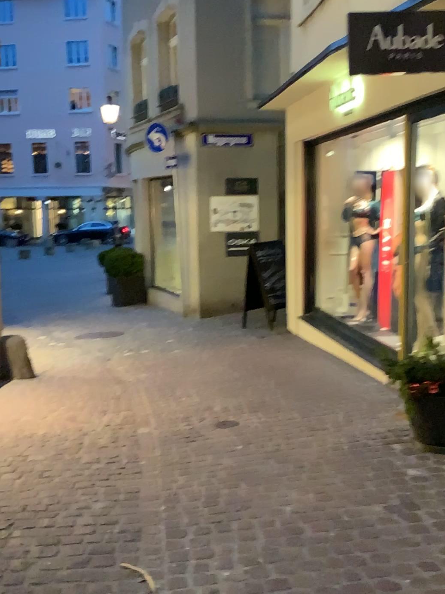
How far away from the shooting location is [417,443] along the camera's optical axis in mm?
4112

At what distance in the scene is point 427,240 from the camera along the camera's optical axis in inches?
188

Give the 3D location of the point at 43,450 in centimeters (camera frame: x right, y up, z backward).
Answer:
(-112, -96, -435)

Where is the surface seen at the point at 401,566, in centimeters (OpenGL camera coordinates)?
(70, -106, -269)

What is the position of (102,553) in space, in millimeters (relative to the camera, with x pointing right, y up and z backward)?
(-508, -1080, -2916)

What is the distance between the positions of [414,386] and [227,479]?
48.9 inches

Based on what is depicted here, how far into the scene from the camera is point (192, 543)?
9.79 feet

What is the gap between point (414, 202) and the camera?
193 inches

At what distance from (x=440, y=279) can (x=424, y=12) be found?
173cm

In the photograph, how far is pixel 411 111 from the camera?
15.6 feet

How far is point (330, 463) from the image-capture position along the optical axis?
393 centimetres

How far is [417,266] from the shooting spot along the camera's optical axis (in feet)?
16.2

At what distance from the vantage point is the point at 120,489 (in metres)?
3.67

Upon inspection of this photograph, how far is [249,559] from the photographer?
2.81 m
